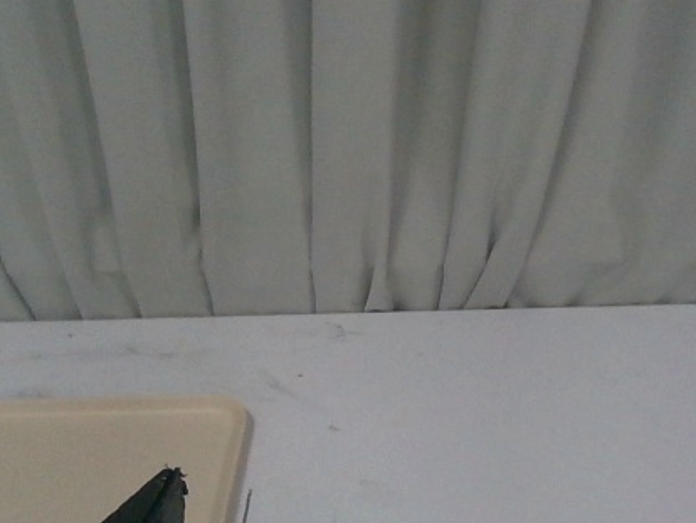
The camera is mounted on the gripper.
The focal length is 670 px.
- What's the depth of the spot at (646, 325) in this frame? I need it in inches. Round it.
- 25 in
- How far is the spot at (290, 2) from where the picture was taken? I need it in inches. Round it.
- 20 in
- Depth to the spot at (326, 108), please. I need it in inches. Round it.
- 21 in
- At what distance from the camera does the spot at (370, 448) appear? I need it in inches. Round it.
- 19 in
